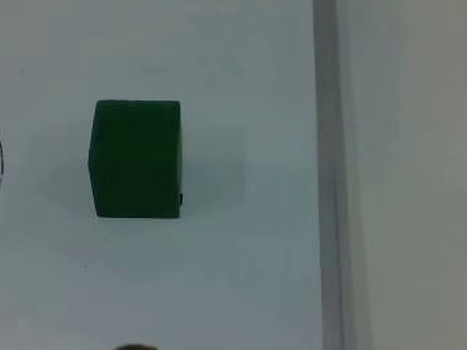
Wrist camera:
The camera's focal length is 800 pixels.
How far is the green cube at x=136, y=139 from where the picture was taken in meters?
roughly 0.437 metres

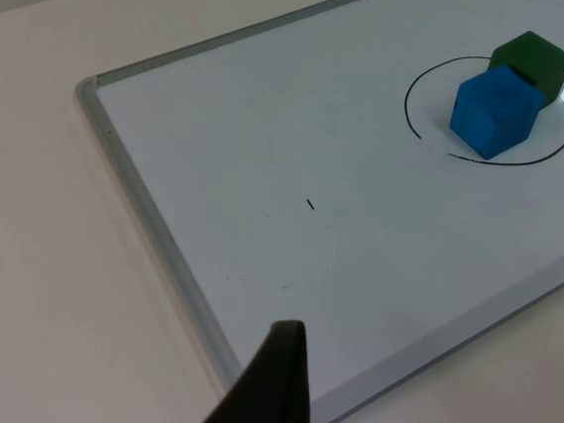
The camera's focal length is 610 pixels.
How far is the blue cube at x=497, y=108 from where the picture was taken in meters?
roughly 0.480 metres

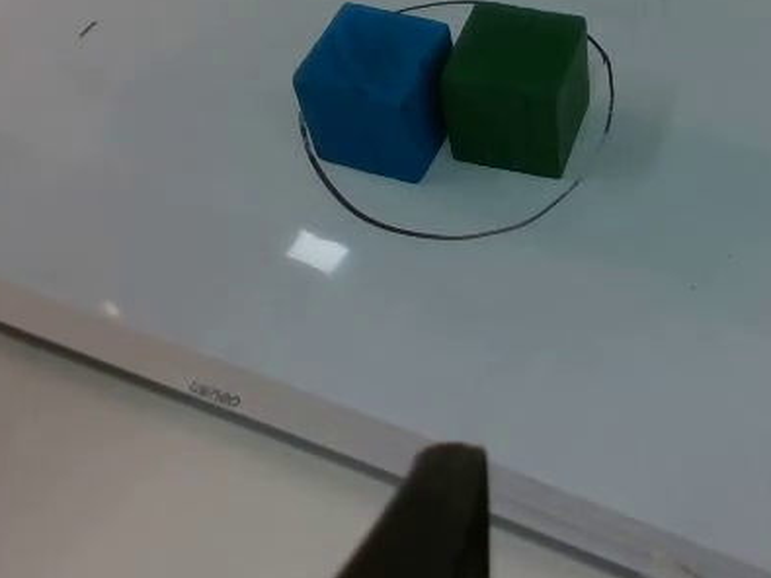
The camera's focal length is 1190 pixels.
How far is the green cube at x=516, y=71 from where the picture was taken in meters?
roughly 0.468 metres

